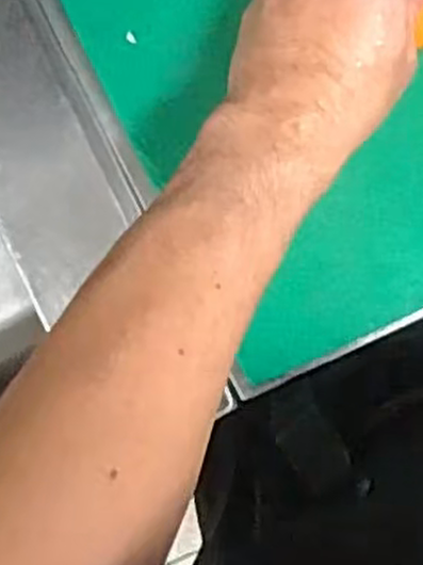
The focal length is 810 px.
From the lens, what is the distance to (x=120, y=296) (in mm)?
288

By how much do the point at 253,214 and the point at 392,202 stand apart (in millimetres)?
170

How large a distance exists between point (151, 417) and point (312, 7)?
0.623 ft

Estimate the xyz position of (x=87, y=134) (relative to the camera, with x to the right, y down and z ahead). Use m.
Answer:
(-0.077, -0.092, 0.490)

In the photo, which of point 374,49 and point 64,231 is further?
point 64,231

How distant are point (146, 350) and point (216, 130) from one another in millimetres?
109

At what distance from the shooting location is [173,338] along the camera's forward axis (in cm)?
28.2

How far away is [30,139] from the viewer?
1.632 feet

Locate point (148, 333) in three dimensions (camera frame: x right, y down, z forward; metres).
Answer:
(-0.021, 0.016, 0.279)

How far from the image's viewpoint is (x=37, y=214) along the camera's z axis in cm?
50.9

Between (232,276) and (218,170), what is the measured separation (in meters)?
0.049

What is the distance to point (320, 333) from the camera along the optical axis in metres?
0.470

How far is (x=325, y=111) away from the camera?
33.2 centimetres

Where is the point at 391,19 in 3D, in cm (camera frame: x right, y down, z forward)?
(7.9, -11.4, 34.0)

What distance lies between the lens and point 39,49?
483 millimetres

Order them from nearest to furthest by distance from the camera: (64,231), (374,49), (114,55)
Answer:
1. (374,49)
2. (114,55)
3. (64,231)

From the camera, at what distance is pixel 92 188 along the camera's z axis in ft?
1.638

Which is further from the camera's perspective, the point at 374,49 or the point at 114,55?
the point at 114,55

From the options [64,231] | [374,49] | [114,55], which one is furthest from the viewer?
[64,231]

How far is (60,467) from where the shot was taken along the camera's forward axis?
0.247 metres

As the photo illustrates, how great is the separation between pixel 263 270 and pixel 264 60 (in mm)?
98

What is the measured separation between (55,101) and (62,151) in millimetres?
32
